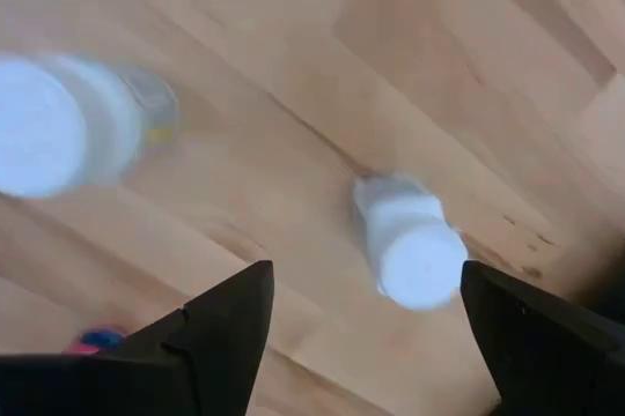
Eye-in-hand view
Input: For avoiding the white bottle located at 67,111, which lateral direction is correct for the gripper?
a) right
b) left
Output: a
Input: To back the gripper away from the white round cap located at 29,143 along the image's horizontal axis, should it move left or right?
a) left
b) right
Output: b
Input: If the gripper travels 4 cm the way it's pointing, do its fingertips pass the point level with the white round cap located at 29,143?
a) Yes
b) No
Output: a
